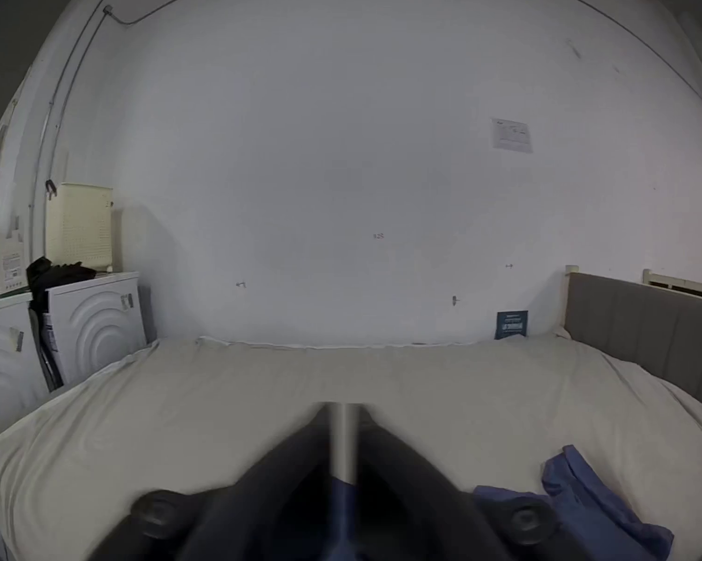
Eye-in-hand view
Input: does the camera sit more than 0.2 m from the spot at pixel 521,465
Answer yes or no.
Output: yes
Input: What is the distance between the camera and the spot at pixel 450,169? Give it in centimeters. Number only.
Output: 105.7
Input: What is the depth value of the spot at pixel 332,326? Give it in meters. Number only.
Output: 1.173
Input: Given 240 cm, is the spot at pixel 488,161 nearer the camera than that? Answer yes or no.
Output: yes
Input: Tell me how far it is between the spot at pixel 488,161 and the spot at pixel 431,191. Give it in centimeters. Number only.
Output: 33.2
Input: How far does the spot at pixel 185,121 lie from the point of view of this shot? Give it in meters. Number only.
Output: 1.107
